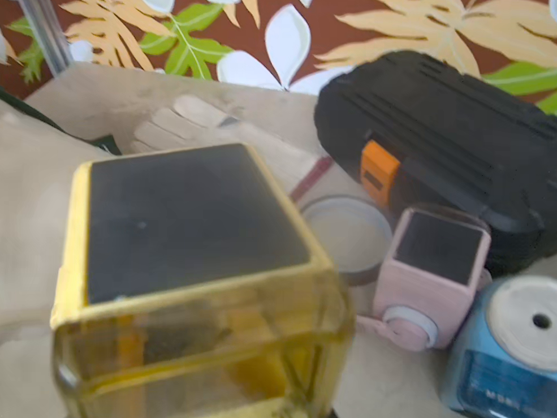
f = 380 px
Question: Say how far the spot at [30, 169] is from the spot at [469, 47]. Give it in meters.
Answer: ~0.459 meters

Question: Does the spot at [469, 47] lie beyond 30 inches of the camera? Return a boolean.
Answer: false

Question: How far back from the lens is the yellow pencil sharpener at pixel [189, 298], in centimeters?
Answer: ~5.3 centimeters

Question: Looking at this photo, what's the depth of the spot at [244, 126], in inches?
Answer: ~18.7 inches

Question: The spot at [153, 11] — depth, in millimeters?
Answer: ~572 millimeters

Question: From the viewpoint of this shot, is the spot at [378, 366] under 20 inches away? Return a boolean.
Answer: true

